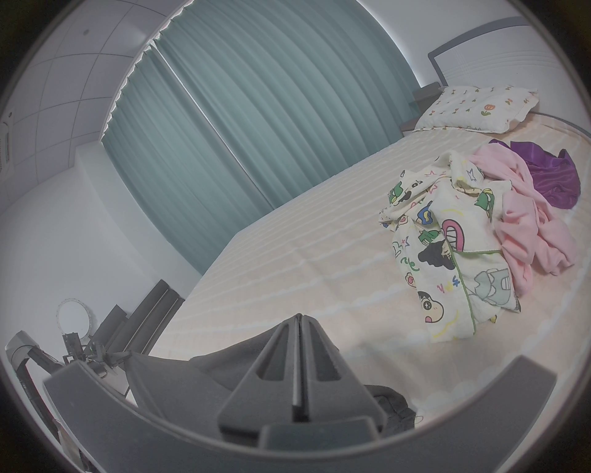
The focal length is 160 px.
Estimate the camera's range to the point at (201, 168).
1.373 m
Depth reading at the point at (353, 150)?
1.193 m
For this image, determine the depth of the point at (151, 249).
1.649 m
